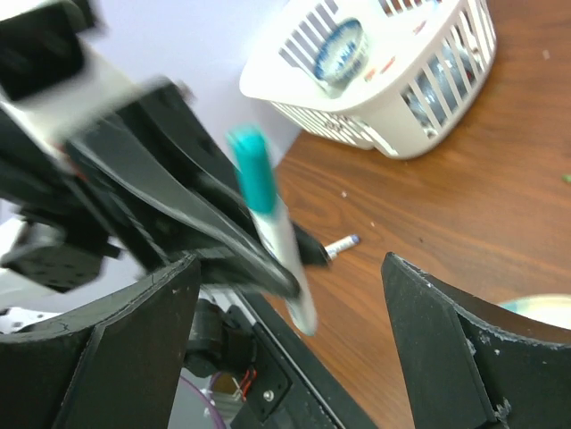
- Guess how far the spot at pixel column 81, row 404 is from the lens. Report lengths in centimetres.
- 6.7 cm
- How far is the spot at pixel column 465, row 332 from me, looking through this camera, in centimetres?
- 7.8 cm
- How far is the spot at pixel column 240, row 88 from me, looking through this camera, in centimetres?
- 69.4 cm
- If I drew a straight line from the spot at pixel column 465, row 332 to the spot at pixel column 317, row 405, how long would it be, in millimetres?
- 414 mm
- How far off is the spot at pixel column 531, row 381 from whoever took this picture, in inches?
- 2.2 in
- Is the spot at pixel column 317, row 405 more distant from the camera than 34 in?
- no
